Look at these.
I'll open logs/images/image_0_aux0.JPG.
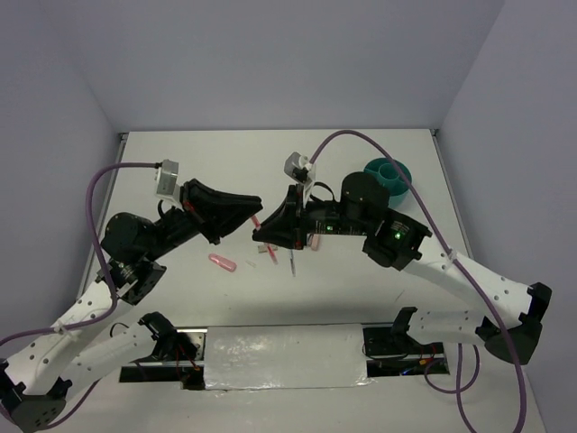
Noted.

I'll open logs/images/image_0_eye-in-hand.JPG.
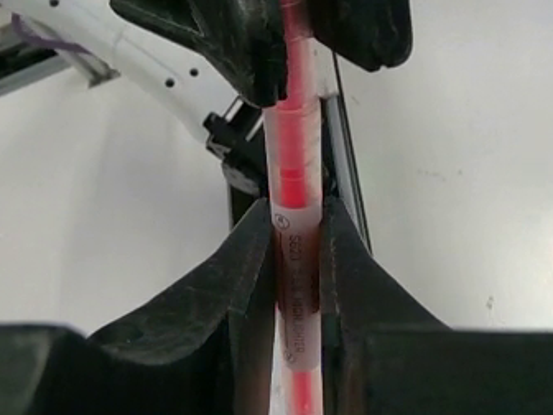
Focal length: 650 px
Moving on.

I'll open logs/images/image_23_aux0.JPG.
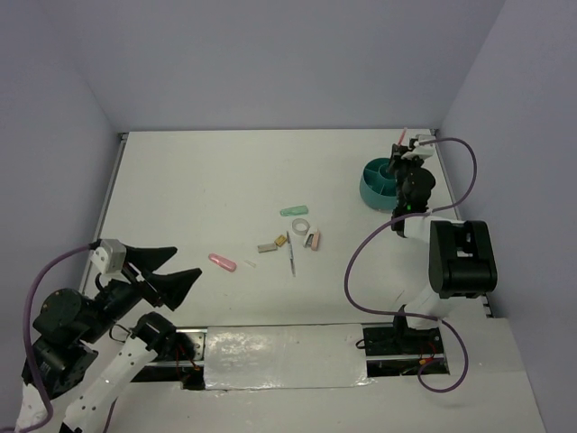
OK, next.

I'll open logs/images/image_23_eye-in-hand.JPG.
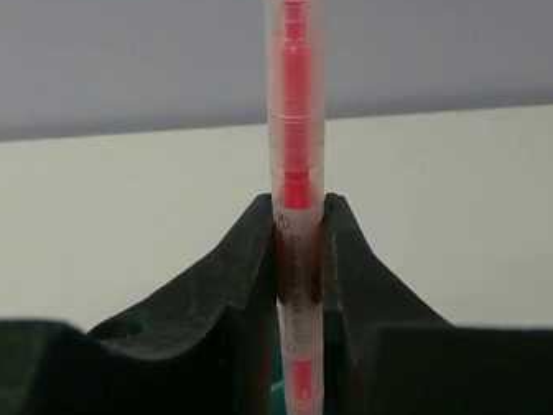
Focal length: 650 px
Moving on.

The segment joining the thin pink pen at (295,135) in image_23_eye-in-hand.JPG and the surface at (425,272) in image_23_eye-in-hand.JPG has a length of twenty-eight centimetres.
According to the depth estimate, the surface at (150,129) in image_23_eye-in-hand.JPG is fifty centimetres from the camera.
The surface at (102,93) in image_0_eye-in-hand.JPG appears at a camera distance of eighty-one centimetres.
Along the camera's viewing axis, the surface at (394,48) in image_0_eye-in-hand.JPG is eight centimetres out.
